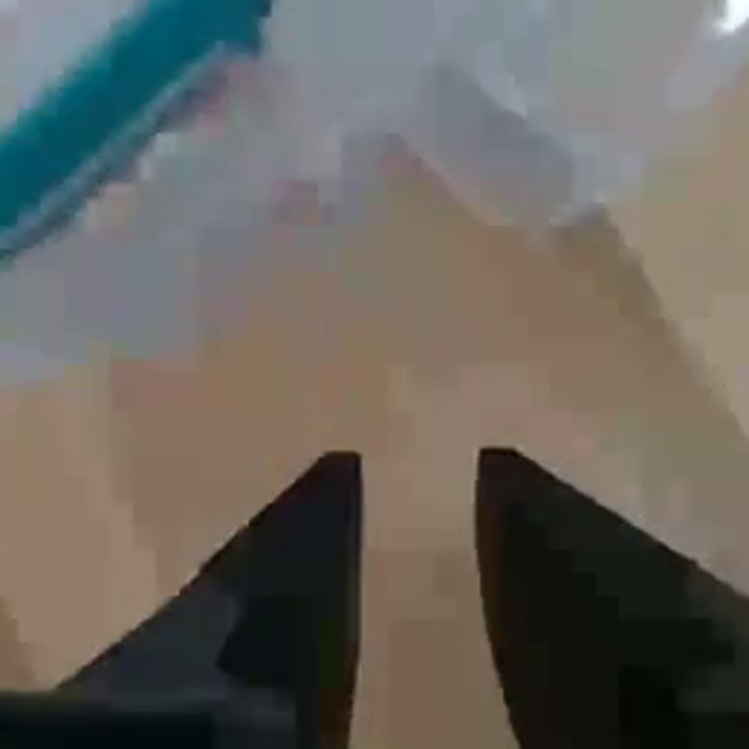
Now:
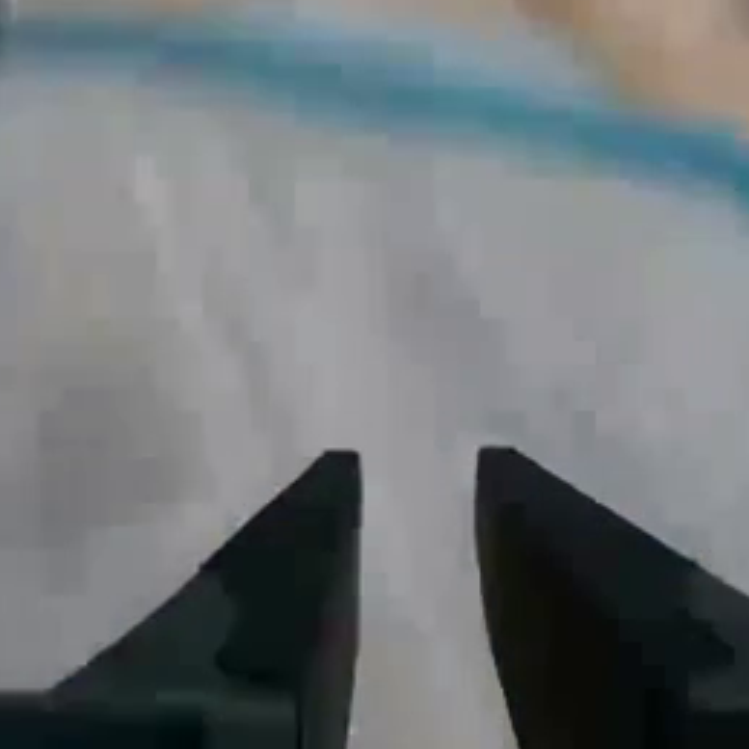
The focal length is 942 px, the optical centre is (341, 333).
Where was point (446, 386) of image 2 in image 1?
out of view
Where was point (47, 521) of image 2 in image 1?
out of view
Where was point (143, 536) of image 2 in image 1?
out of view
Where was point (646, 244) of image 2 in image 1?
out of view
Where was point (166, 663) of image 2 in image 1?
on the gripper
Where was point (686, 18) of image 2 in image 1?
out of view
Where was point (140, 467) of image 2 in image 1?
out of view
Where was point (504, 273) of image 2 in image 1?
out of view
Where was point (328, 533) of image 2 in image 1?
on the gripper
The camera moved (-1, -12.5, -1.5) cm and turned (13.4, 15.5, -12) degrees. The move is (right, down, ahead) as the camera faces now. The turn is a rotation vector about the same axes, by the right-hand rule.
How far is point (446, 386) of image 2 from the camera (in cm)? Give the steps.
In image 1: out of view, so can't triangulate
Depth: about 24.9 cm
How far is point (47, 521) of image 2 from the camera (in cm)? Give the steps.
In image 1: out of view, so can't triangulate
Depth: about 21.7 cm
